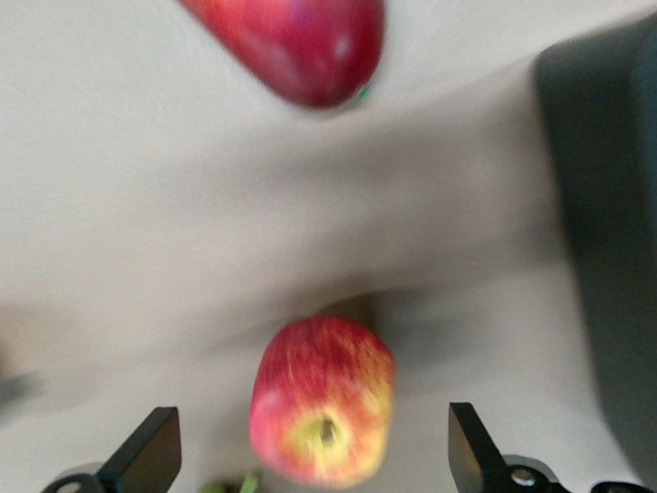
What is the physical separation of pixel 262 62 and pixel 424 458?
24.0cm

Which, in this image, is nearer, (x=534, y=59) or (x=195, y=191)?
(x=534, y=59)

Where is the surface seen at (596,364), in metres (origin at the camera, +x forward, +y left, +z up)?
(0.240, -0.145, -0.064)

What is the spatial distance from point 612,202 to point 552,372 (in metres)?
0.131

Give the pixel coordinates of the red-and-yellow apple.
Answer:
(322, 400)

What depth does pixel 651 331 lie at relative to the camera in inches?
6.07

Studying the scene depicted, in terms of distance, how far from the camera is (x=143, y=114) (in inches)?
8.15

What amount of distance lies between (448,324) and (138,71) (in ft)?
0.633

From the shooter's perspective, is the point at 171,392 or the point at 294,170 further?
the point at 171,392

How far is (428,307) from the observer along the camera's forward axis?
0.238m

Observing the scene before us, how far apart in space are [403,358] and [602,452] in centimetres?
14.2

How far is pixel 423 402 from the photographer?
0.261 m

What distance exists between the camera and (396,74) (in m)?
0.197

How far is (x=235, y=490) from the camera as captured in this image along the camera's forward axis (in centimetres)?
28.8

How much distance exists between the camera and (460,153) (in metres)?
0.208

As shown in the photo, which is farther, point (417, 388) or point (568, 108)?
point (417, 388)

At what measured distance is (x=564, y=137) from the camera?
0.179 metres

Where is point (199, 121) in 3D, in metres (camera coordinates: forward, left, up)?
(0.208, 0.058, 0.056)
